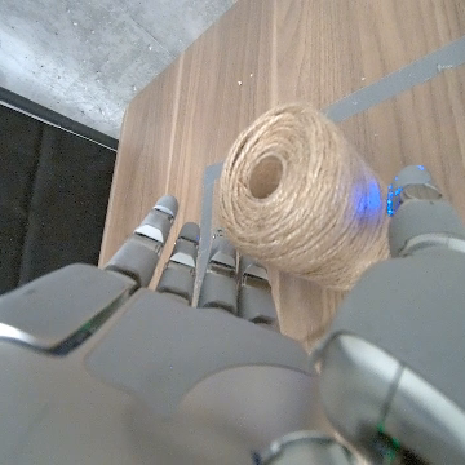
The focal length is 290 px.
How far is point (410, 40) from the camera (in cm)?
20.6
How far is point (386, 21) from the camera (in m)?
0.222
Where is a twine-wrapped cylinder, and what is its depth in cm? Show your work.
Location: (302, 217)
Opposite edges: (245, 252), (358, 156)
Size in pixels = √((358 - 245)² + (252 - 156)²) = 148 px
Real size ≈ 6.1 cm
Depth = focal length · real size / size in pixels = 290 · 6.1 / 148 = 12.0 cm
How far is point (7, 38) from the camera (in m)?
0.430
